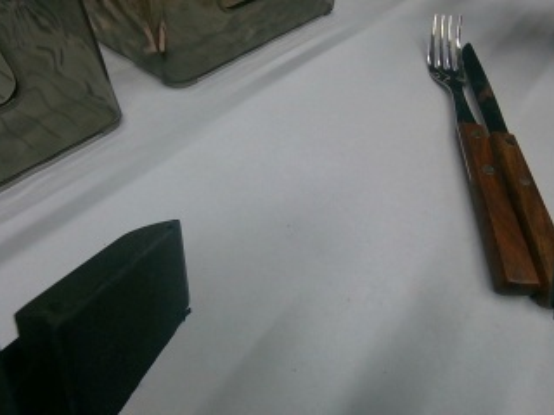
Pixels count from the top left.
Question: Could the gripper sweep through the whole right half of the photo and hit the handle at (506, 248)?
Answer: yes

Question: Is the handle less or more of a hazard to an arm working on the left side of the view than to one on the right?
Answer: less

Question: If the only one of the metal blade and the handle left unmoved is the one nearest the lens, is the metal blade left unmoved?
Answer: no

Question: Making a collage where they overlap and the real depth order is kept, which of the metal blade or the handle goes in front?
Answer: the handle

